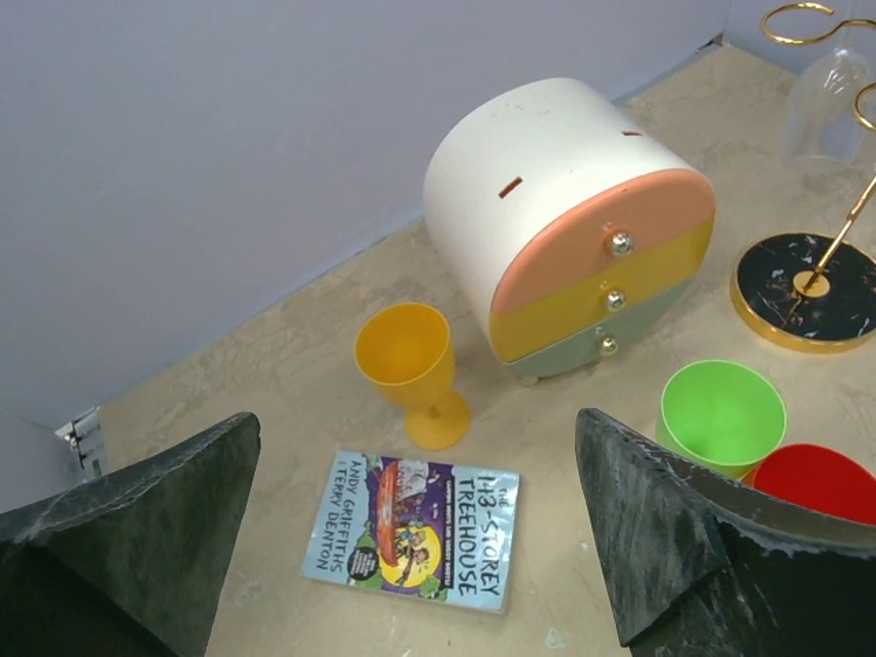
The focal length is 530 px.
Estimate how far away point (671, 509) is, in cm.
8.8
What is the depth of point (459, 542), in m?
0.50
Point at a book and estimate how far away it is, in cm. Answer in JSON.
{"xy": [412, 526], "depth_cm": 52.0}
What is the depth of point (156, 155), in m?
0.55
